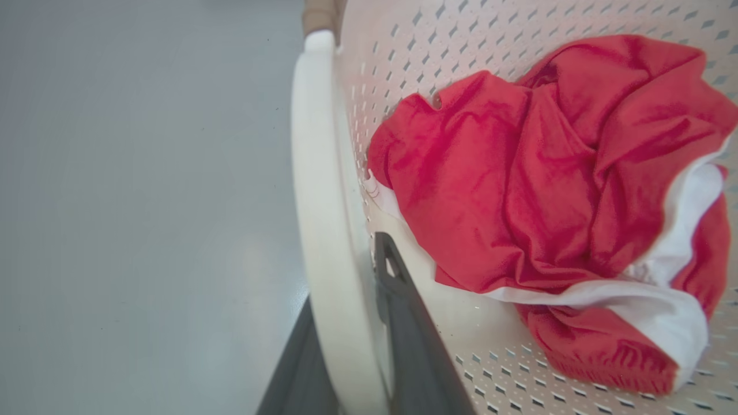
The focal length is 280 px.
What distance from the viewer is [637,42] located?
159 millimetres

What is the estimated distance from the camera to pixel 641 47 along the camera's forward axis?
0.157 m

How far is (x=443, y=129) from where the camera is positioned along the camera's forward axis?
176 millimetres

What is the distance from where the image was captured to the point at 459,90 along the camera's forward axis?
17.3cm

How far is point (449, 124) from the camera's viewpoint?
17.5cm

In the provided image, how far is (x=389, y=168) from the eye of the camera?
174 mm

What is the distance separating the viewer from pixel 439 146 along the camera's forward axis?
0.177 metres

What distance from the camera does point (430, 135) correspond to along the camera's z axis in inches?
6.88

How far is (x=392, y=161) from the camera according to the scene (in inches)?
6.79
